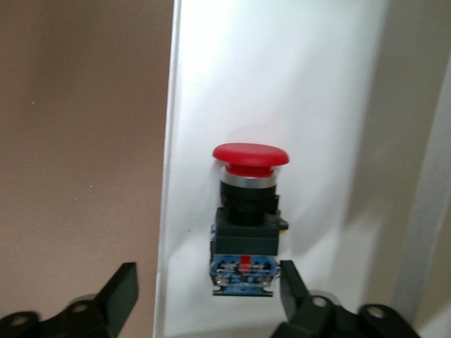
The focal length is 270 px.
Q1. How long would the red cap at [249, 160] be if I held it up to a ruler?
A1. 5.4 cm

